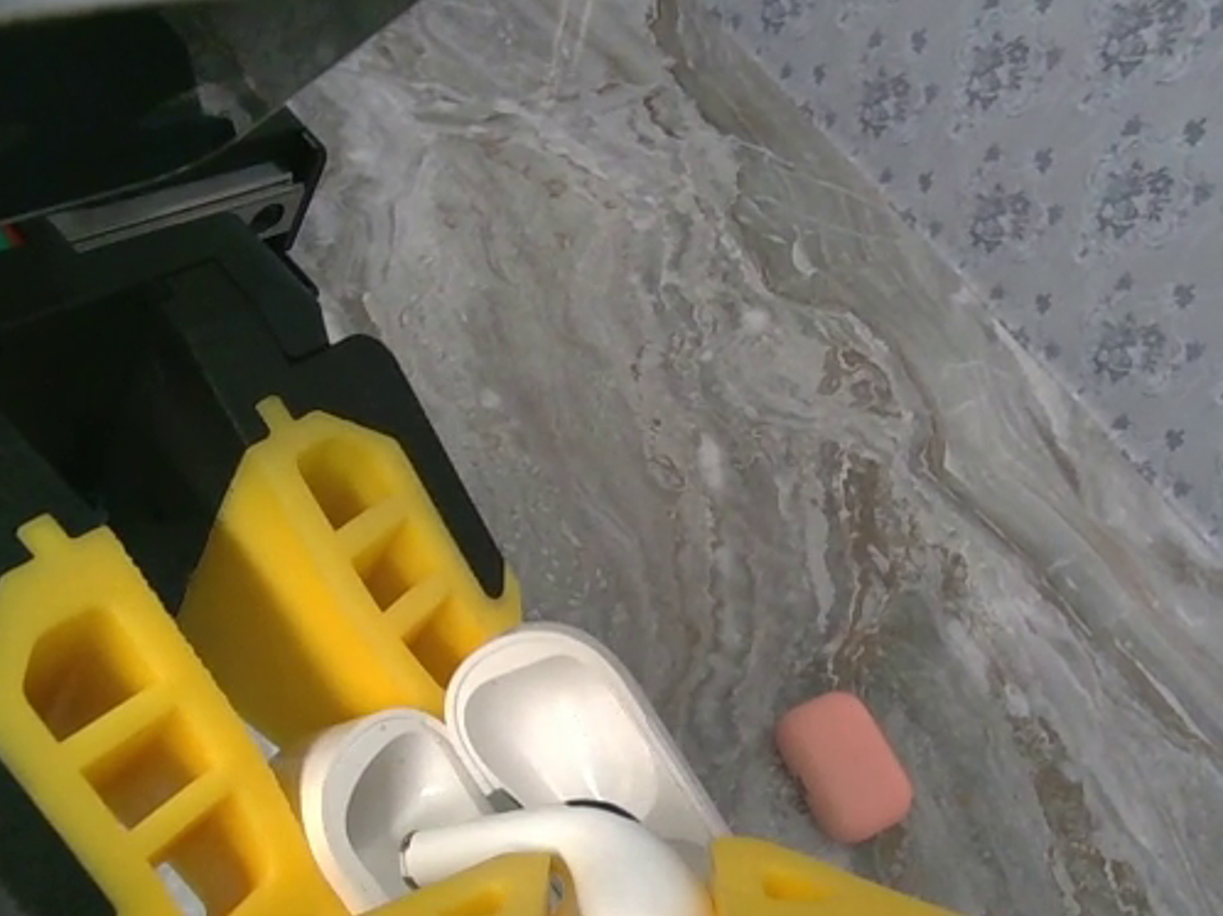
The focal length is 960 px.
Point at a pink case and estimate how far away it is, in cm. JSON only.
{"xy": [843, 767], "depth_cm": 39.2}
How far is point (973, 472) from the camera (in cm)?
53.1
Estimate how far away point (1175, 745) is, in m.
0.47
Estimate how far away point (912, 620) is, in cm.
46.7
